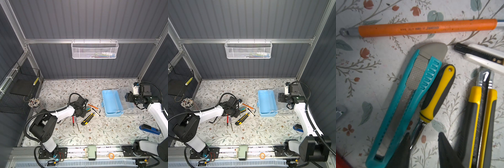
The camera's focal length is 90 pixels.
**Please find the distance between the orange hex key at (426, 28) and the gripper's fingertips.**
approx. 4.3 in

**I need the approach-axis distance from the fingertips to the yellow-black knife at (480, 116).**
approx. 0.9 in

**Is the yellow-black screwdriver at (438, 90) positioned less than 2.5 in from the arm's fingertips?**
yes

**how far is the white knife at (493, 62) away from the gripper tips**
approx. 4.5 in

